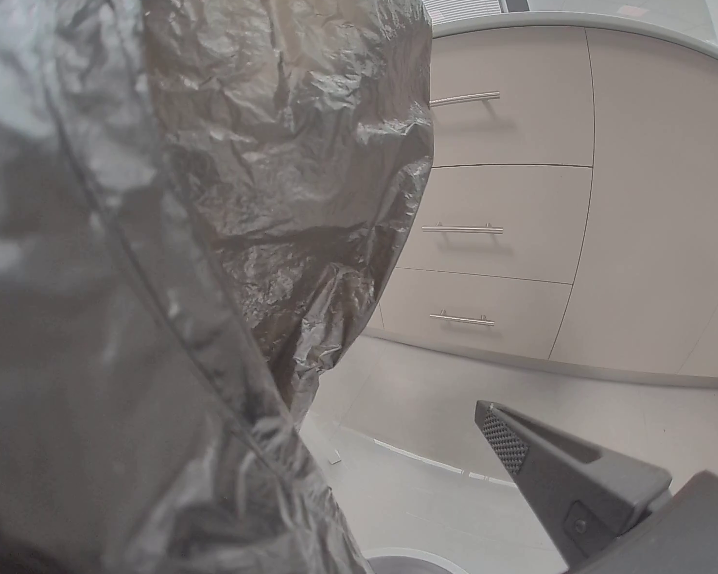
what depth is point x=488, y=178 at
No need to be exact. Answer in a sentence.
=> In camera coordinates, point x=488, y=178 has a depth of 15 in.
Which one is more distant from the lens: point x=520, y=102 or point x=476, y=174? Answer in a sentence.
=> Between point x=520, y=102 and point x=476, y=174, the greater distance from the camera belongs to point x=476, y=174.
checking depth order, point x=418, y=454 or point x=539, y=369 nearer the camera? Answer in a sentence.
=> Between point x=418, y=454 and point x=539, y=369, the one that comes first in depth is point x=418, y=454.
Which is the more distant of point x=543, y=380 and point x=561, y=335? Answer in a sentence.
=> Looking at point x=543, y=380 and point x=561, y=335, the one further back is point x=543, y=380.
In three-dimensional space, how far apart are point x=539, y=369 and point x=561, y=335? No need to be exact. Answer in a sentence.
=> Point x=539, y=369 and point x=561, y=335 sit about 8 in from each other.
